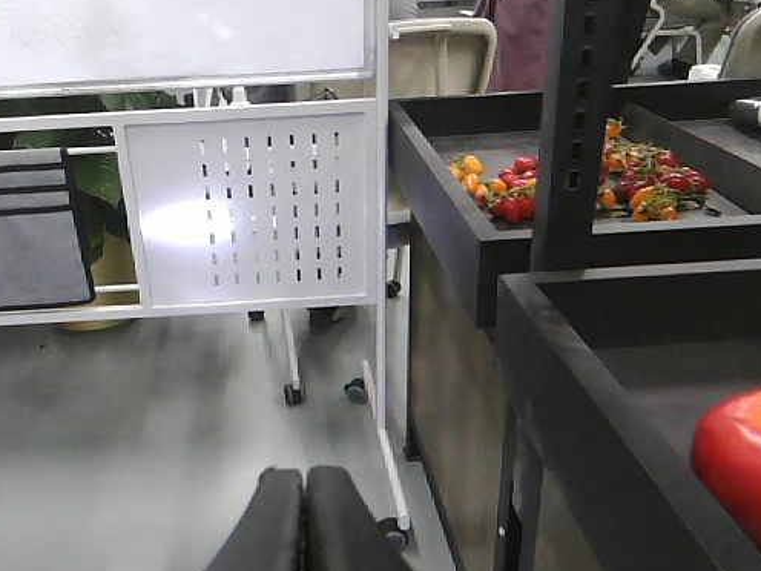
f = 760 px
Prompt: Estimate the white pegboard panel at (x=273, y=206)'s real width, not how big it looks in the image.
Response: Around 44.5 centimetres across.

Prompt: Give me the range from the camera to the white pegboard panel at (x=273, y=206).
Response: About 139.1 centimetres from the camera.

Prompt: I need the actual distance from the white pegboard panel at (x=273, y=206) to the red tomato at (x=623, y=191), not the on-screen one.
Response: ~60.4 centimetres

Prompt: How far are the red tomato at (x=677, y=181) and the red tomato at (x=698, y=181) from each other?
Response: Roughly 4.7 centimetres in a straight line.

